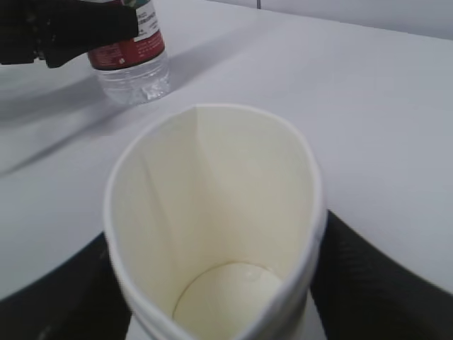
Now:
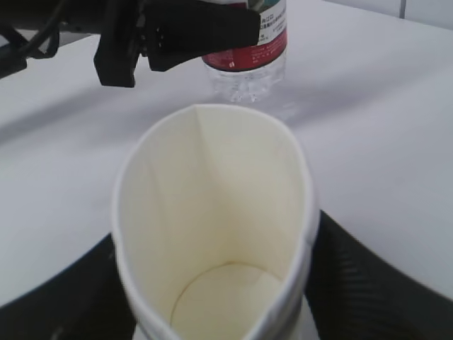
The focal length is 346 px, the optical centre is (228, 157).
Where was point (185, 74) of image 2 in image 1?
[70, 70]
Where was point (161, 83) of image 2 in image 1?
[45, 79]
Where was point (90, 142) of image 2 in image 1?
out of view
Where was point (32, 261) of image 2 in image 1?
out of view
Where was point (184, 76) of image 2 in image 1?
[70, 71]
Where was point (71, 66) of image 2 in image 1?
out of view
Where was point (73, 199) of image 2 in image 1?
out of view
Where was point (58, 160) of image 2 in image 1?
out of view
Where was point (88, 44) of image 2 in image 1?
out of view
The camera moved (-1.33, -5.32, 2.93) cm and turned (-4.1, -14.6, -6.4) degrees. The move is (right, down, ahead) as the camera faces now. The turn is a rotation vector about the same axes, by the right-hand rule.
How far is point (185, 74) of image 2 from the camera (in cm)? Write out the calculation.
Same point in image 1: (70, 70)
Lens distortion: small
Corrected for the turn = (70, 70) rotated by (4.1, 14.6, 6.4) degrees = (176, 39)
Disparity in y = 39 − 74 = -35 px
Pixels from centre = 39 − 157 = -118 px
Depth = (focal length × move down − pixels from centre × move ahead) / disparity = (346 × (-5.32) − (-118) × 2.93) / (-35) = (-1840.72 − (-345.74)) / (-35) = -1494.98 / (-35) = 42.7 cm
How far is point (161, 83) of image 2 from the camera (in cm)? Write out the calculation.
Same point in image 1: (45, 79)
Lens distortion: small
Corrected for the turn = (45, 79) rotated by (4.1, 14.6, 6.4) degrees = (154, 47)
Disparity in y = 47 − 83 = -36 px
Pixels from centre = 47 − 157 = -110 px
Depth = (focal length × move down − pixels from centre × move ahead) / disparity = (346 × (-5.32) − (-110) × 2.93) / (-36) = (-1840.72 − (-322.3)) / (-36) = -1518.42 / (-36) = 42.2 cm
